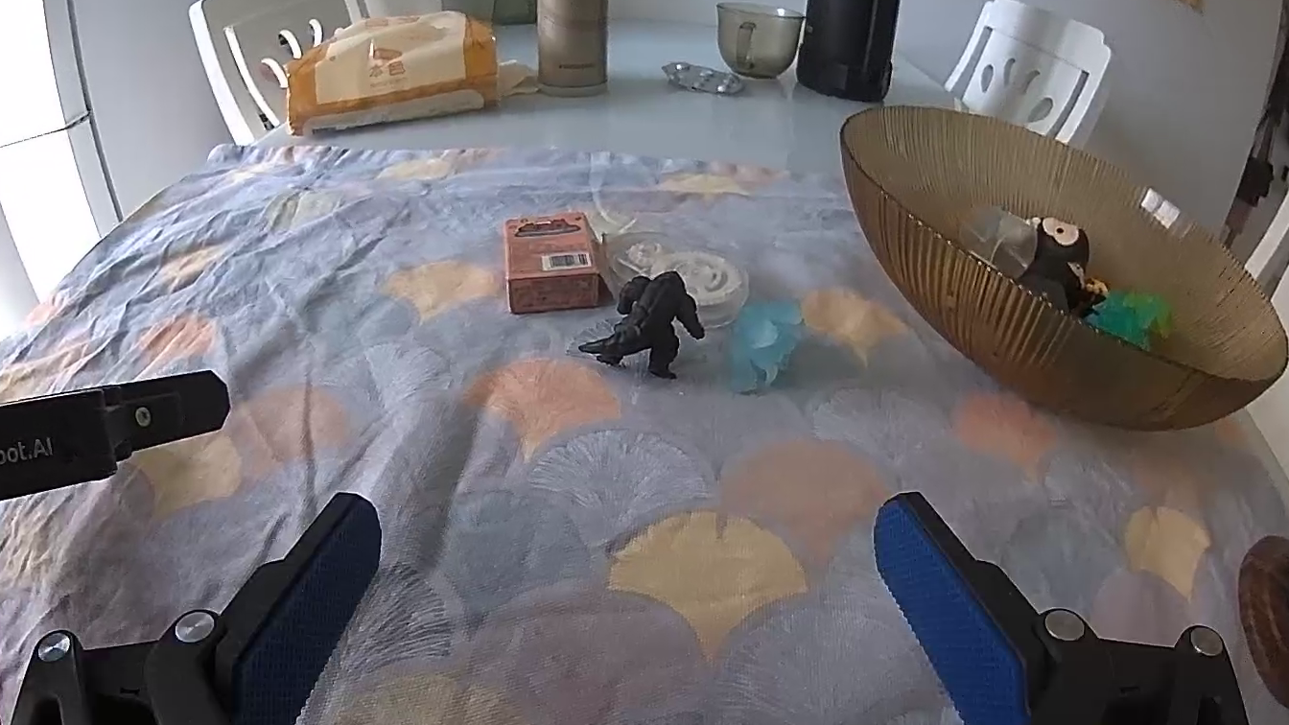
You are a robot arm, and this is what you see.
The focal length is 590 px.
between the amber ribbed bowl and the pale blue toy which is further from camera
the amber ribbed bowl
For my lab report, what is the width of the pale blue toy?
approximately 2.4 cm
